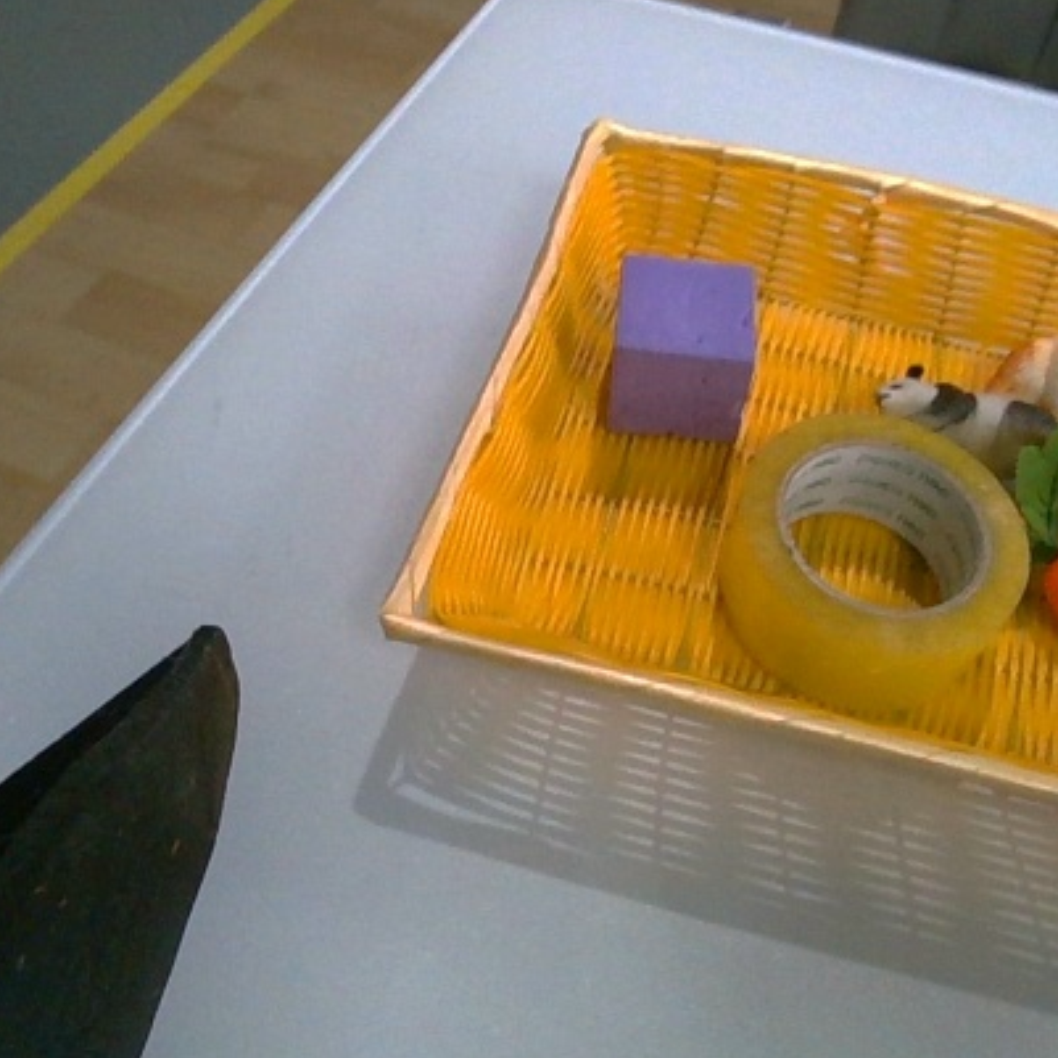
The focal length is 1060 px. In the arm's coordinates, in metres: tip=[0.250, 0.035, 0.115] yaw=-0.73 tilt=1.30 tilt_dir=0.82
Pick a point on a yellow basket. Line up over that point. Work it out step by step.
Yellow basket: pixel (568, 539)
Spot straight below the gripper: below the picture
Error right in the picture ≈ 0.018 m
Error up in the picture ≈ 0.231 m
Picture right, in the arm's axes = (cos(yaw), sin(yaw)) = (cos(-0.73), sin(-0.73)) = (0.745, -0.667)
Picture up, in the arm's axes = (-sin(yaw), cos(yaw)) = (0.667, 0.745)
Move = error right × picture right + error up × picture up = 0.018 × (0.745, -0.667) + 0.231 × (0.667, 0.745) = (0.167, 0.160) m
Target = tip + move = (0.250, 0.035) + (0.167, 0.160) = (0.417, 0.195) m
Distance to move = √(0.167² + 0.160²) = 0.231 m
Lined up to begin with (within 0.02 m)? 0.231 ≥ 0.02, so no
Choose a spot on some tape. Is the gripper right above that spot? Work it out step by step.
Tape: pixel (850, 653)
Spot straight below the gripper: below the picture
Error right in the picture ≈ 0.114 m
Error up in the picture ≈ 0.152 m
Picture right, in the arm's axes = (cos(yaw), sin(yaw)) = (cos(-0.73), sin(-0.73)) = (0.745, -0.667)
Picture up, in the arm's axes = (-sin(yaw), cos(yaw)) = (0.667, 0.745)
Move = error right × picture right + error up × picture up = 0.114 × (0.745, -0.667) + 0.152 × (0.667, 0.745) = (0.186, 0.037) m
Target = tip + move = (0.250, 0.035) + (0.186, 0.037) = (0.436, 0.072) m
Distance to move = √(0.186² + 0.037²) = 0.190 m
Lined up (within 0.02 m)? 0.190 ≥ 0.02, so no
